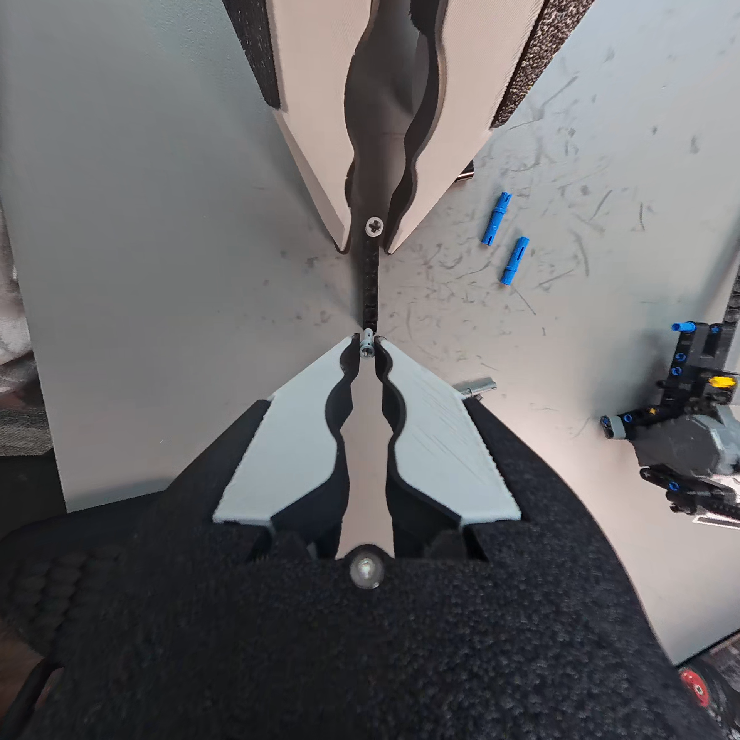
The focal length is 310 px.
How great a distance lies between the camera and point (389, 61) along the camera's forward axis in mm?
131

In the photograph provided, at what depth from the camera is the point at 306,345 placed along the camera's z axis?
17.2 centimetres

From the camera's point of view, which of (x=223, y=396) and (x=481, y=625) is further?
(x=223, y=396)

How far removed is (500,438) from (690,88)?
0.639 feet

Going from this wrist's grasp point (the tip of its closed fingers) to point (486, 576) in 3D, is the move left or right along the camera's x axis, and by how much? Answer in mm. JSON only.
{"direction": "right", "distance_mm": 19}

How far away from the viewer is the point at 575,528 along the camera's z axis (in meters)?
0.062

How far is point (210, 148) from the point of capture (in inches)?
5.40

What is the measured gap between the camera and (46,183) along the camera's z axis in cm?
13.7

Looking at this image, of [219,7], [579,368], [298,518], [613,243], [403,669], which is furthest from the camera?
[579,368]

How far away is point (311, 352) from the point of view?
17.4 cm

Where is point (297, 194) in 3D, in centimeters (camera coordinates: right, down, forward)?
(-3.4, -8.3, 14.6)

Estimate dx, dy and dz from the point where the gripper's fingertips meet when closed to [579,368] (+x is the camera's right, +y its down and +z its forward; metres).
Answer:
(0.128, 0.013, 0.036)

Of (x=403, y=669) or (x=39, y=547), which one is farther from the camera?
(x=39, y=547)

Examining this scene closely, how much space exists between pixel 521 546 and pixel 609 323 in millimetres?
175

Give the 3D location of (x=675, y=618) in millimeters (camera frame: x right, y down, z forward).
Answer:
(280, 228, 285)

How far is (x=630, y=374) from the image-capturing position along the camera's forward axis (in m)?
0.193

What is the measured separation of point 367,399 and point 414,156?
0.401 feet

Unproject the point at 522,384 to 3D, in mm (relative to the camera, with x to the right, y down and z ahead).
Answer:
(94, 9, 190)

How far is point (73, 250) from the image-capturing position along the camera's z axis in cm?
14.7

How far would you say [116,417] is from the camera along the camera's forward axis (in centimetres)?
17.7

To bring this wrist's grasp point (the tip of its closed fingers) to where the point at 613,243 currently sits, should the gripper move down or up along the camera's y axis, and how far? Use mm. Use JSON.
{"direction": "up", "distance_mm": 53}

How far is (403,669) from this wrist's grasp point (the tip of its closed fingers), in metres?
0.124

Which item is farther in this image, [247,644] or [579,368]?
[579,368]

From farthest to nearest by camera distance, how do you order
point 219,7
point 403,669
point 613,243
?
point 613,243
point 219,7
point 403,669

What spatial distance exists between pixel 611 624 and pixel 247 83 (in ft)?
0.658

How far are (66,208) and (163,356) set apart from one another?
0.248 feet

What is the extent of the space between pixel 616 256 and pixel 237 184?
0.197m
